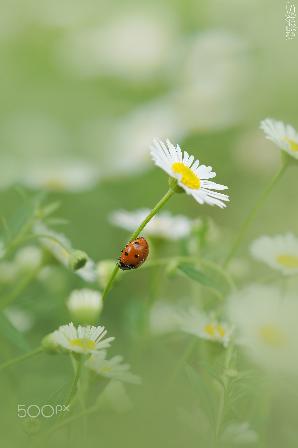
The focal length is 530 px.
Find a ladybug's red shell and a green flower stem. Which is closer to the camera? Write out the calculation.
Ladybug's red shell: at (134, 254), depth ≈ 10.8 cm
Green flower stem: at (137, 234), depth ≈ 8.7 cm
Depths: 8.7 < 10.8
Answer: green flower stem
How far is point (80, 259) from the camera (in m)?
0.10
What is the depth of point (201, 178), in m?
0.10
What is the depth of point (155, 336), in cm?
14.5
